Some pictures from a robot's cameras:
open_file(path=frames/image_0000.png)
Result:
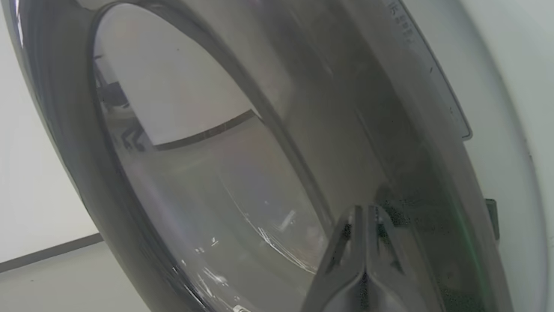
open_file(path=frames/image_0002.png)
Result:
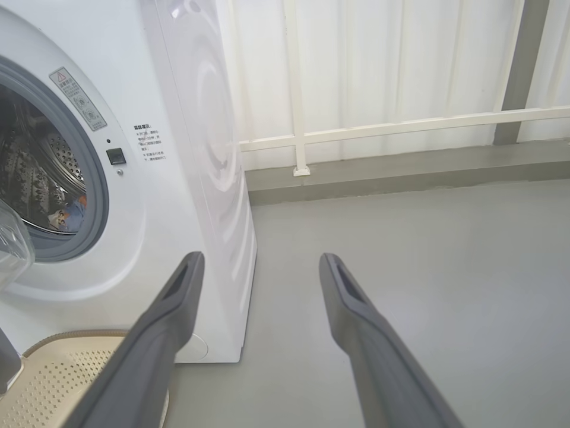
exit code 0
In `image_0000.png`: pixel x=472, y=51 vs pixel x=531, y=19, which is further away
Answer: Comparing how far pixel x=472, y=51 and pixel x=531, y=19 are from the camera, the farther is pixel x=472, y=51.
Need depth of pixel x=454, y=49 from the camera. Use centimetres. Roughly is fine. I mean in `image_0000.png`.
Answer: The distance between the lens and pixel x=454, y=49 is 14 cm.
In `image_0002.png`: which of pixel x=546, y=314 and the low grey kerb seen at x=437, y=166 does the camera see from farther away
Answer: For pixel x=546, y=314 versus the low grey kerb seen at x=437, y=166, the deeper object is the low grey kerb seen at x=437, y=166.
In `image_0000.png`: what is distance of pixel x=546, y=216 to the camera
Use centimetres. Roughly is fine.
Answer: Seen from the camera, pixel x=546, y=216 lies at a depth of 14 cm.
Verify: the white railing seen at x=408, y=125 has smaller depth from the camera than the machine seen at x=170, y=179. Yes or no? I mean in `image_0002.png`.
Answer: No.
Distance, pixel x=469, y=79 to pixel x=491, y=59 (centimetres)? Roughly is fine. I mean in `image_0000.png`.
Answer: Going straight from pixel x=469, y=79 to pixel x=491, y=59 covers 1 cm.
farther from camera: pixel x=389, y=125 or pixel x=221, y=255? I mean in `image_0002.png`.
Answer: Of pixel x=389, y=125 and pixel x=221, y=255, the one farther from the camera is pixel x=389, y=125.
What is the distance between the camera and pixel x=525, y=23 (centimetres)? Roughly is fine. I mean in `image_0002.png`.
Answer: Pixel x=525, y=23 appears at a camera distance of 115 cm.
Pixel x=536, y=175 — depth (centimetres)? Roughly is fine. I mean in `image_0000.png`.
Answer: The distance between the lens and pixel x=536, y=175 is 14 cm.
